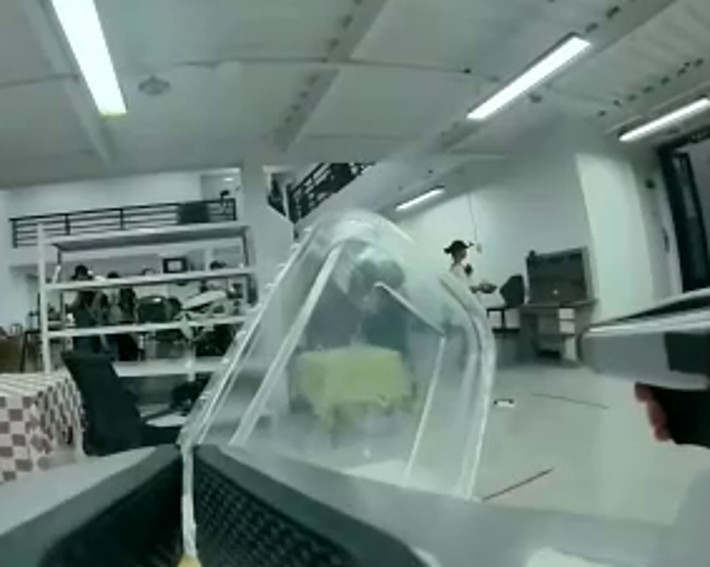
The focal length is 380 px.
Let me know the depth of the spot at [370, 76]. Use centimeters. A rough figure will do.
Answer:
326 centimeters
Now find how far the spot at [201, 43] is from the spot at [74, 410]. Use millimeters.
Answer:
2714 millimeters
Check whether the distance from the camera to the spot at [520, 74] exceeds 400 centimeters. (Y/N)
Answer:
N
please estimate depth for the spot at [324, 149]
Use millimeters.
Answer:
4386 millimeters
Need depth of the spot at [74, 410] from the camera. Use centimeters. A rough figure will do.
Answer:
189 centimeters
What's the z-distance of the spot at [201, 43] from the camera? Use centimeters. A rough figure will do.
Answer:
223 centimeters
